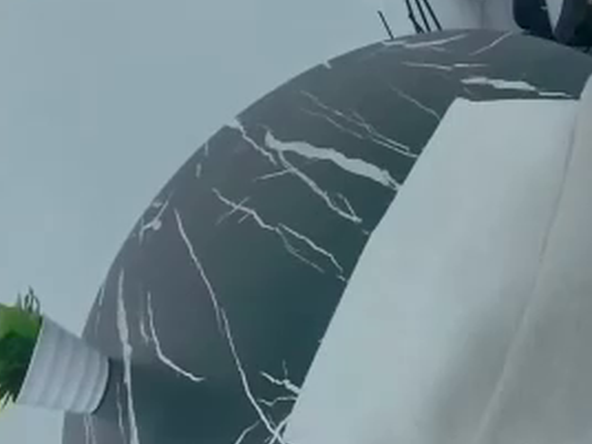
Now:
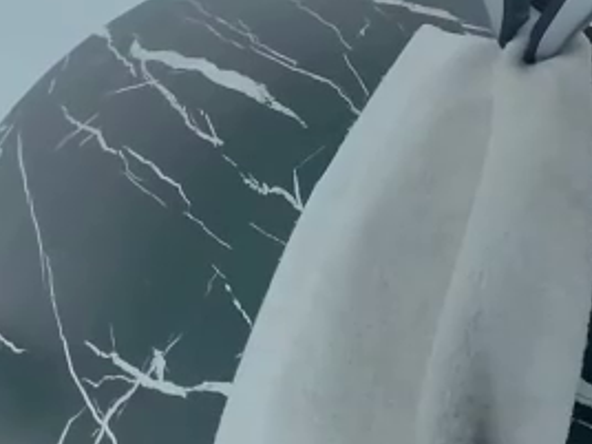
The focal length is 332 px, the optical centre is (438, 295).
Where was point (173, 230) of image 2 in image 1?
[330, 289]
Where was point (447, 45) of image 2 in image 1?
[528, 116]
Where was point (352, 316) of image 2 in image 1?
[471, 350]
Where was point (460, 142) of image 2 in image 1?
[548, 204]
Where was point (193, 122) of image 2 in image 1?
[334, 204]
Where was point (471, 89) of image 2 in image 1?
[553, 155]
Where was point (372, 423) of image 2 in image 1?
[486, 429]
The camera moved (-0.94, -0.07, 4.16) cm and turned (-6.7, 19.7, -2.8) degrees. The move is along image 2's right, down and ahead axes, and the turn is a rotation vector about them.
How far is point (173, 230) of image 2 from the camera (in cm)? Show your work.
Match in image 1: (330, 289)
Lens distortion: too large to triangulate
Depth ≈ 14.6 cm
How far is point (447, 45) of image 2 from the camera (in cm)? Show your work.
Match in image 1: (528, 116)
Lens distortion: too large to triangulate
Depth ≈ 19.2 cm
